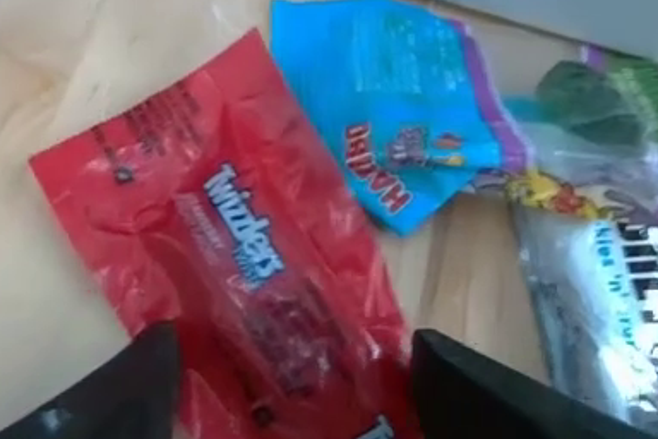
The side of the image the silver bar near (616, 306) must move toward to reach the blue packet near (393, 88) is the left.
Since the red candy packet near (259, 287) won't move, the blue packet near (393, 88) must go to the left in the image to meet it.
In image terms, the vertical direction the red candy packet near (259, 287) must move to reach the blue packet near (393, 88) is up.
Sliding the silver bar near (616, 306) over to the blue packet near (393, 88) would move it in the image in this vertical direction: up.
